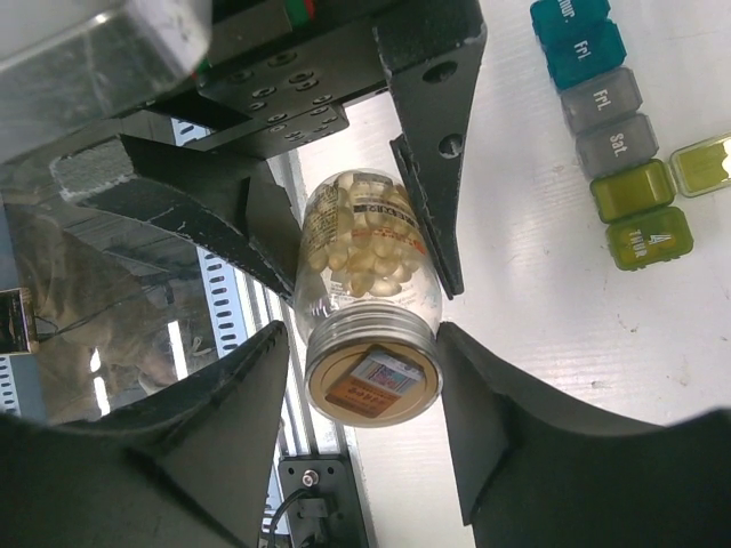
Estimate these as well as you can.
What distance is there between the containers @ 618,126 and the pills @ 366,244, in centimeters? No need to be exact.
20 cm
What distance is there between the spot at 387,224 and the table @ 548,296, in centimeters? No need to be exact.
19 cm
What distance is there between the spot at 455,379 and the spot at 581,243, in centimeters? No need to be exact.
22 cm
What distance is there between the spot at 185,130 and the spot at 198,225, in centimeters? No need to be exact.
33 cm
